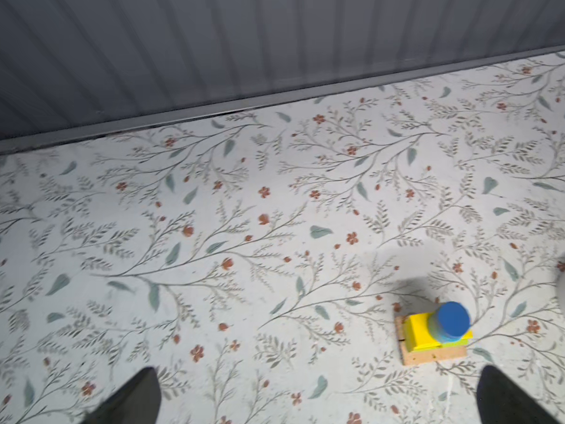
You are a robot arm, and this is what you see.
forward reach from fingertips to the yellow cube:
17.7 centimetres
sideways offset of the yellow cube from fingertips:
Right: 11.0 centimetres
